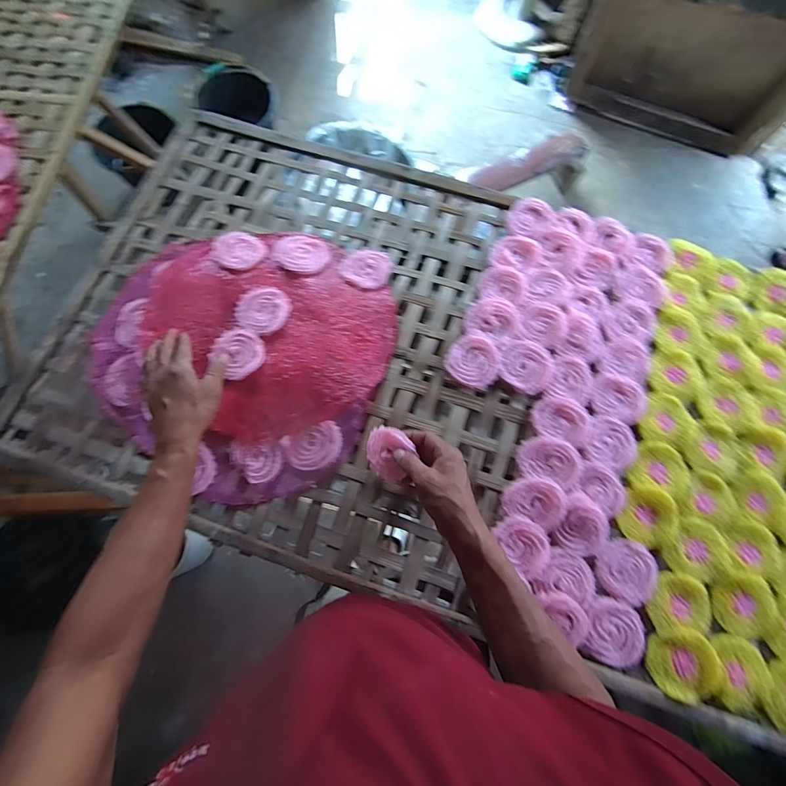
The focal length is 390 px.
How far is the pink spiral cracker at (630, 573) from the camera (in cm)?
50.0
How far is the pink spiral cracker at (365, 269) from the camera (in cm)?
61.3
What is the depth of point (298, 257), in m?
0.61
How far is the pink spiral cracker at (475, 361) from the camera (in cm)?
56.2
